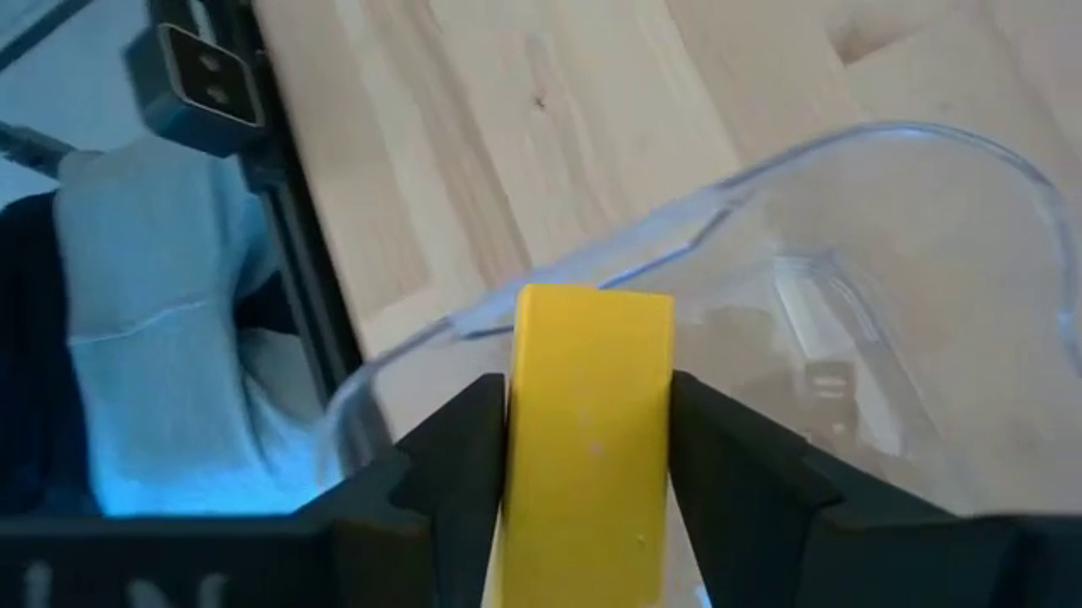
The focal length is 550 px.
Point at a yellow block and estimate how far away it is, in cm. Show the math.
Location: (589, 434)
Opposite edges: (510, 445), (668, 454)
Apparent size = sqrt((668 - 510)^2 + (454 - 445)^2) = 158 px
Physical size: about 2.7 cm
Depth = focal length * physical size / apparent size = 550 * 2.7 / 158 = 9.4 cm
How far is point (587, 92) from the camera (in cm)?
23.1
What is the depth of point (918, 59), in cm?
19.3
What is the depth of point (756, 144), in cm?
20.8
